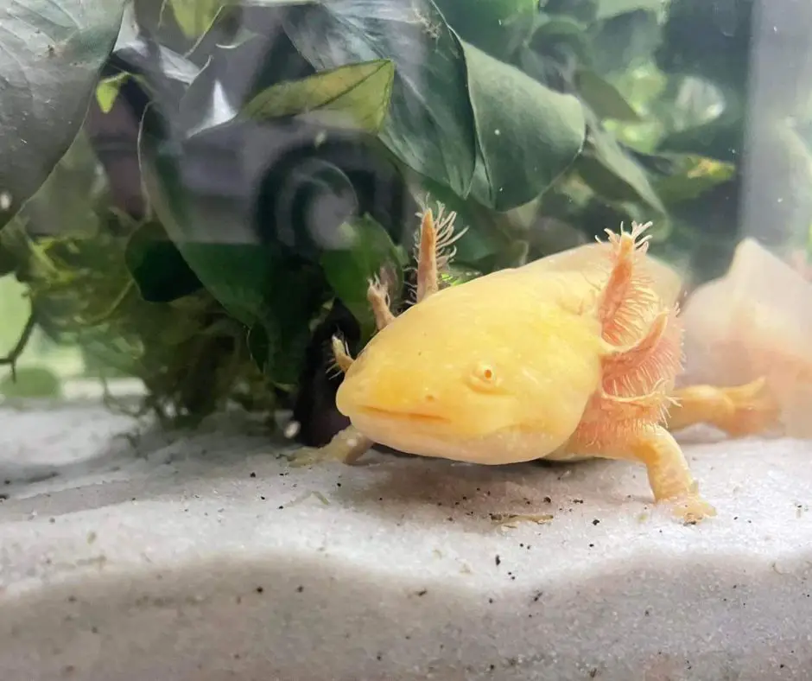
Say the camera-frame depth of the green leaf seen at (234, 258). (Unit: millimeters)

200 millimeters

